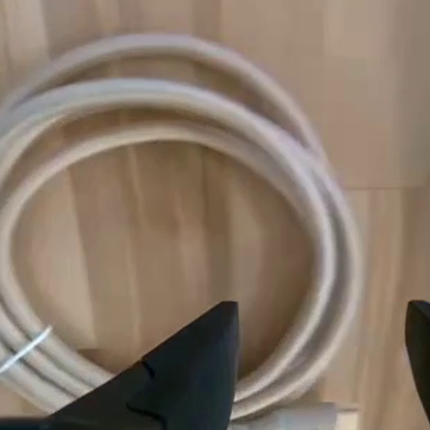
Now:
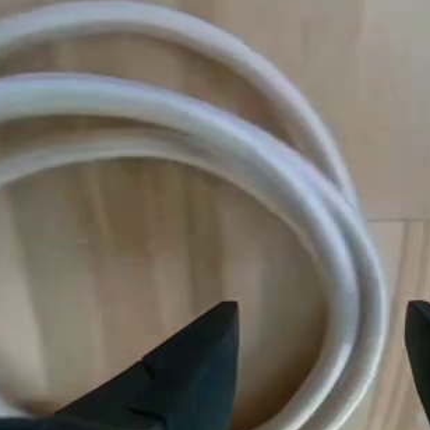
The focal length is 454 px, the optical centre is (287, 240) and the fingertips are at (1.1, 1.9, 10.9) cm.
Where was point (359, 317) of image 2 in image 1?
[337, 268]
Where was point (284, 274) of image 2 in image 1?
[278, 235]
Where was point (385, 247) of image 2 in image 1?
[356, 211]
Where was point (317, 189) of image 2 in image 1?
[303, 162]
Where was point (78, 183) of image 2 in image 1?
[122, 162]
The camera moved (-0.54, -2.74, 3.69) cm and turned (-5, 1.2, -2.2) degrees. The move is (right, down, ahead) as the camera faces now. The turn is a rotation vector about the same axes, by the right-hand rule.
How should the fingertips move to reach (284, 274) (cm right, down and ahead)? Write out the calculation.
In image 1: (278, 235)
Lens distortion: small
Corrected for the turn = (278, 235) rotated by (5, -1.2, 2.2) degrees = (269, 195)
Shift in y = 195 - 274 = -79 px
Pixels from centre = 195 - 240 = -45 px
Depth = (focal length · move down - pixels from centre · move ahead) / shift = (454 · (-2.74) - (-45) · 3.69) / (-79) = (-1243.96 - (-166.05)) / (-79) = -1077.91 / (-79) = 13.6 cm
Right of the camera = (x - centre x) · depth / focal length = (284 - 287) · 13.6 / 454 = -0.1 cm
Down from the camera = (y - centre y) · depth / focal length = (274 - 240) · 13.6 / 454 = 1.0 cm
From the fingertips = (right, down, depth) - fingertips = (-0.1, 1.0, 13.6) - (1.1, 1.9, 10.9) = (-1.2, -0.9, 2.7) cm
Between the fingers? no
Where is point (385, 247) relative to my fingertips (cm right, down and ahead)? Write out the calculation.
In image 1: (356, 211)
Lens distortion: small
Corrected for the turn = (356, 211) rotated by (5, -1.2, 2.2) degrees = (349, 174)
Shift in y = 174 - 247 = -73 px
Pixels from centre = 174 - 240 = -66 px
Depth = (focal length · move down - pixels from centre · move ahead) / shift = (454 · (-2.74) - (-66) · 3.69) / (-73) = (-1243.96 - (-243.54)) / (-73) = -1000.42 / (-73) = 13.7 cm
Right of the camera = (x - centre x) · depth / focal length = (385 - 287) · 13.7 / 454 = 3.0 cm
Down from the camera = (y - centre y) · depth / focal length = (247 - 240) · 13.7 / 454 = 0.2 cm
From the fingertips = (right, down, depth) - fingertips = (3.0, 0.2, 13.7) - (1.1, 1.9, 10.9) = (1.9, -1.7, 2.8) cm
Between the fingers? no
